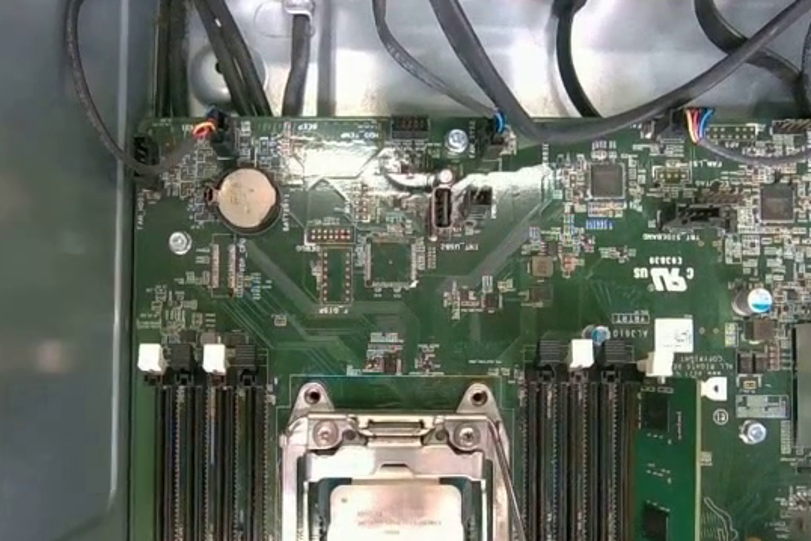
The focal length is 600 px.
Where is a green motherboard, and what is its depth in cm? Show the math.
Pixel: (618, 288)
Endpoints: (132, 402), (797, 415)
Size in the image = sqrt((797 - 132)**2 + (415 - 402)**2) = 665 px
True size ~ 22.5 cm
Depth = focal length * true size / size in the image = 600 * 22.5 / 665 = 20.3 cm
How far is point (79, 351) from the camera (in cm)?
17.5
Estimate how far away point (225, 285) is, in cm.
20.4
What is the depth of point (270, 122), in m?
0.206
